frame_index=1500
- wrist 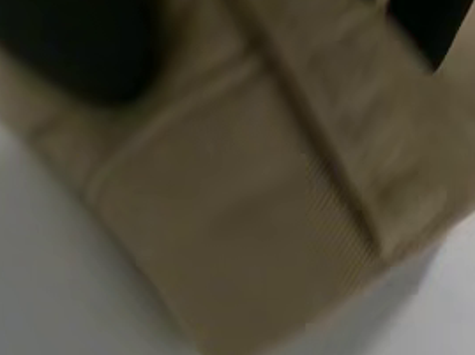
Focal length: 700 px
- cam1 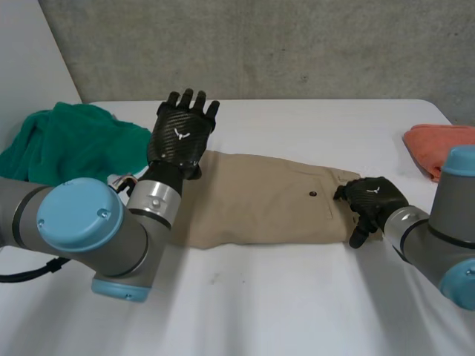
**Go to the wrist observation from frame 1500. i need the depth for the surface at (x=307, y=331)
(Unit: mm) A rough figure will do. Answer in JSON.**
{"value_mm": 129}

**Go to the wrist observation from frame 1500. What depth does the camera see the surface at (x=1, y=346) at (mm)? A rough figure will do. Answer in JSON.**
{"value_mm": 110}

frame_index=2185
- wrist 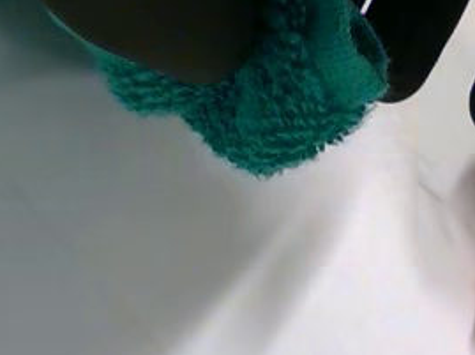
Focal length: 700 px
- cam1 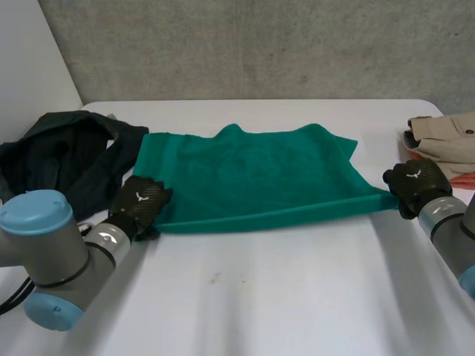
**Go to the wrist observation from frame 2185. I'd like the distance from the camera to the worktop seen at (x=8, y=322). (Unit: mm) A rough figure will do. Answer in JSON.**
{"value_mm": 150}

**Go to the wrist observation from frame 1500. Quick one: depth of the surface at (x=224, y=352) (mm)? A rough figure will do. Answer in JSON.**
{"value_mm": 118}

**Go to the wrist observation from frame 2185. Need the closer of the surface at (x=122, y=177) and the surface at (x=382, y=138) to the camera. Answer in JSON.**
{"value": "surface at (x=122, y=177)"}

